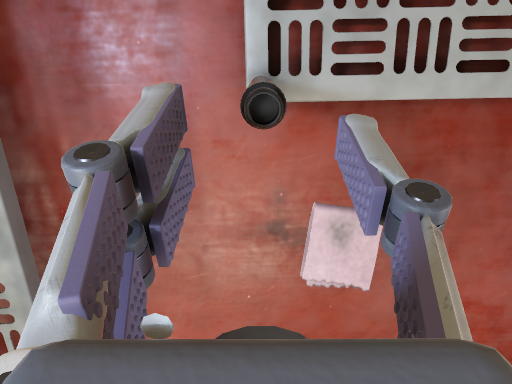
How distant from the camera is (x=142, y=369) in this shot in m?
0.02

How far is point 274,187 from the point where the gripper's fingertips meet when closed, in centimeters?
27.8

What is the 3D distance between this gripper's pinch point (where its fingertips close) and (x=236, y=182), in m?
0.28

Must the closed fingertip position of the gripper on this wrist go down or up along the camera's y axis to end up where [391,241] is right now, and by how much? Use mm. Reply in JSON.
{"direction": "down", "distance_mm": 25}

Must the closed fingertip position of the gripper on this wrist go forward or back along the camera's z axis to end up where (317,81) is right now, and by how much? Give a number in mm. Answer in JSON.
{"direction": "forward", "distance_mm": 212}

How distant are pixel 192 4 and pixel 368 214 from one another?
1.053 ft

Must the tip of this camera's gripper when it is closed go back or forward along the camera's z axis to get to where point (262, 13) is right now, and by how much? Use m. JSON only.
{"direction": "forward", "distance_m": 0.194}

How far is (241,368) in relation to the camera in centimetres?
2.1

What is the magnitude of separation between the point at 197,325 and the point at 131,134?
1.346ft

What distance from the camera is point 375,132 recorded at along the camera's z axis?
128 mm

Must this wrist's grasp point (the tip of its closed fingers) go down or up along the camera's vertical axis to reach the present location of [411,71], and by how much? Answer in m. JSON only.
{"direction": "up", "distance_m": 0.098}

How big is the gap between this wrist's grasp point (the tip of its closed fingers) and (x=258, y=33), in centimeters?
23.7

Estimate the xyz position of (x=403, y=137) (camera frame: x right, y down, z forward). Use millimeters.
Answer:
(154, -57, 392)

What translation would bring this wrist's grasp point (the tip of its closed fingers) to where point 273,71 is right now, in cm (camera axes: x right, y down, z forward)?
(1.5, -10.8, 24.0)

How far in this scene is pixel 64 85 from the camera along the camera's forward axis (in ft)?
1.24

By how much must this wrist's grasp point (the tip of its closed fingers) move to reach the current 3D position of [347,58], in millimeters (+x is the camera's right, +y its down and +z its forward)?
(80, -109, 206)

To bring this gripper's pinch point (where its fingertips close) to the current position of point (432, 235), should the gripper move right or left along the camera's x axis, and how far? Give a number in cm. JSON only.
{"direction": "right", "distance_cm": 3.8}

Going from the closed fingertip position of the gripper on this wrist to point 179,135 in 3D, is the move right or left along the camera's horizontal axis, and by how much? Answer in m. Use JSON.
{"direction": "left", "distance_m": 0.029}

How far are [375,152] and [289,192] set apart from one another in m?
0.30

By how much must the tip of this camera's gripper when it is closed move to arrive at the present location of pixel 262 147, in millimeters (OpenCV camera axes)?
(5, -36, 264)
